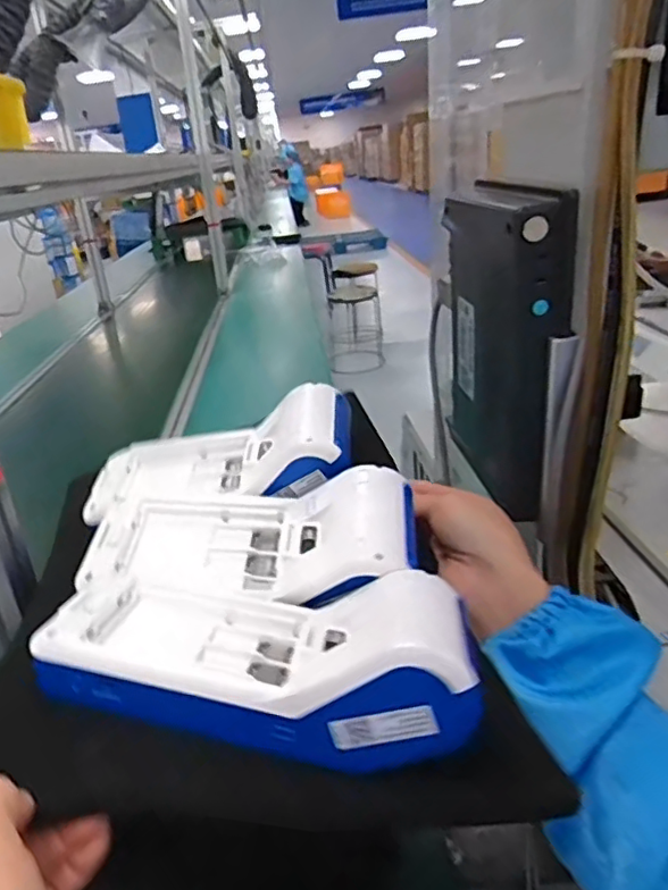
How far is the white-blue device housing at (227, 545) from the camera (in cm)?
37.6
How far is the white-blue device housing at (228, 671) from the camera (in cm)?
29.5
